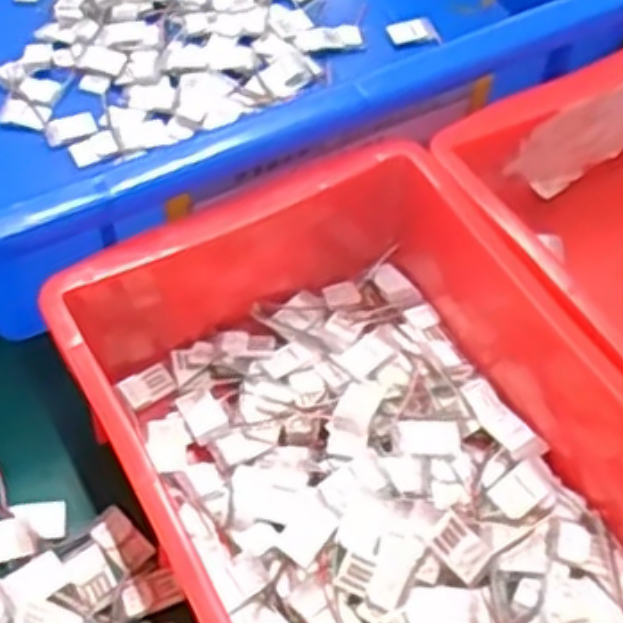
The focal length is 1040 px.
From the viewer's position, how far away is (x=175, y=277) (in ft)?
1.12

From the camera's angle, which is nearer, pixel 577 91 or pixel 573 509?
pixel 573 509

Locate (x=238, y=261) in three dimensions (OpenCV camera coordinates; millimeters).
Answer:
(-24, -17, 345)

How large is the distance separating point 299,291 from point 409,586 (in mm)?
107

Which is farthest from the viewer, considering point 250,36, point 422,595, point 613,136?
point 250,36

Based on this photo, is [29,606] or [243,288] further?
[243,288]

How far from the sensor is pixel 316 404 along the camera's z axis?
33.5 cm

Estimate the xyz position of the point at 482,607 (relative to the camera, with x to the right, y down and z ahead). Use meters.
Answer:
(0.046, 0.080, 0.297)

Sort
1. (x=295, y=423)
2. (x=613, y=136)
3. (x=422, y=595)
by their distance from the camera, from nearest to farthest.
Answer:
(x=422, y=595) < (x=295, y=423) < (x=613, y=136)

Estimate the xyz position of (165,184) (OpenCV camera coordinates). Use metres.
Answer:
(-0.044, -0.038, 0.310)

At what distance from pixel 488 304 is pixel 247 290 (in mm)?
80

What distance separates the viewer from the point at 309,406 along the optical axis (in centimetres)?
33.4

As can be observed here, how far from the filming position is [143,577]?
0.31 m

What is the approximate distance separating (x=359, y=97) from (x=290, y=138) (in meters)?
0.03

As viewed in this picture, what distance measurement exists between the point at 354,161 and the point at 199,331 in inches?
3.03

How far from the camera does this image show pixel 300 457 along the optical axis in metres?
0.33

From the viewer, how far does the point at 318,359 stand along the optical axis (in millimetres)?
343

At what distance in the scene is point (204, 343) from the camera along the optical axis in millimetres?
347

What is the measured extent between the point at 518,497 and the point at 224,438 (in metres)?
0.09

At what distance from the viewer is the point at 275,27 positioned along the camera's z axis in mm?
433

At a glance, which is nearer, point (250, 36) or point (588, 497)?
point (588, 497)

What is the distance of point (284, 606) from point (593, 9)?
0.725 ft

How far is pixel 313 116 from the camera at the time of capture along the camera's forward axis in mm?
323
